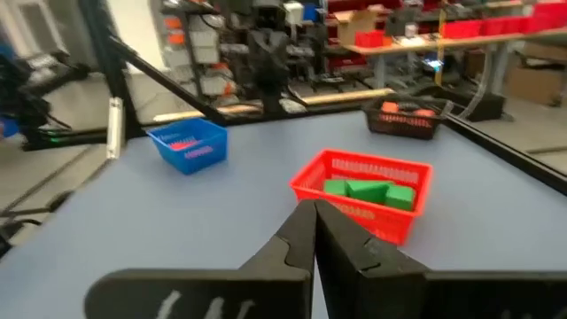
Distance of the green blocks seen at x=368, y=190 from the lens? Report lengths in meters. 0.369
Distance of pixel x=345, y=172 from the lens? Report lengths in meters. 0.417
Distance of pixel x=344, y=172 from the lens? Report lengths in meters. 0.418
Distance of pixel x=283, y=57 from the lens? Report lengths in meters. 0.514
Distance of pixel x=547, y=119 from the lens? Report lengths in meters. 2.533
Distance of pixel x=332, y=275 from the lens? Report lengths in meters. 0.077
